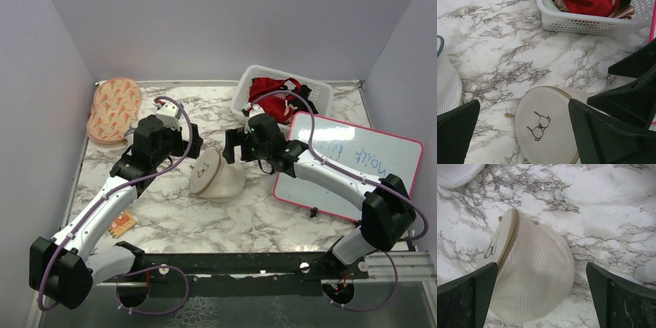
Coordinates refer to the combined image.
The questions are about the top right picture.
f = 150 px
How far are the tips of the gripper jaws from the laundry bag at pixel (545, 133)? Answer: ~0.150 m.
